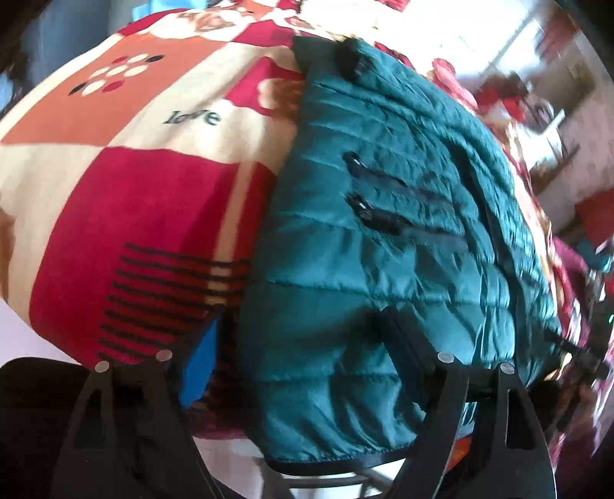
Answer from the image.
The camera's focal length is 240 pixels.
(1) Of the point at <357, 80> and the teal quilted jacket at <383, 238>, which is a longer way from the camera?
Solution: The point at <357, 80>
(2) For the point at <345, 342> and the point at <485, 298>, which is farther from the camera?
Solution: The point at <485, 298>
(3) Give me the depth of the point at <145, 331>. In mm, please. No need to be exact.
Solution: 102mm
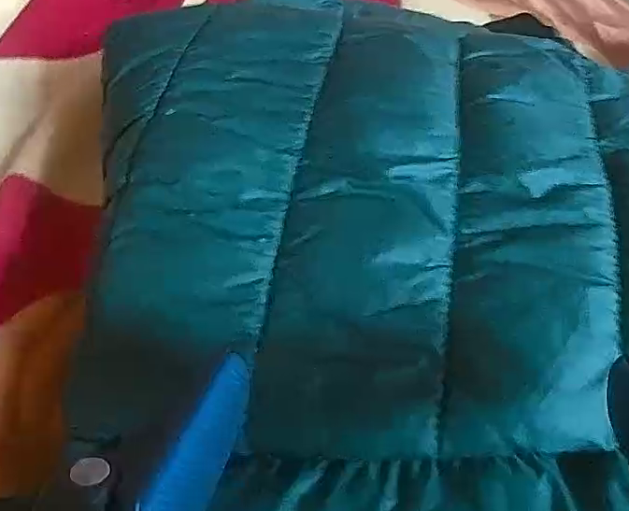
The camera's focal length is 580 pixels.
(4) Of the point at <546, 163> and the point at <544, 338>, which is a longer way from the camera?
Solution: The point at <546, 163>
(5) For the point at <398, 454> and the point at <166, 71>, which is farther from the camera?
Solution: The point at <166, 71>
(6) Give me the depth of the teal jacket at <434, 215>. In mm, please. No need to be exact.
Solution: 152mm
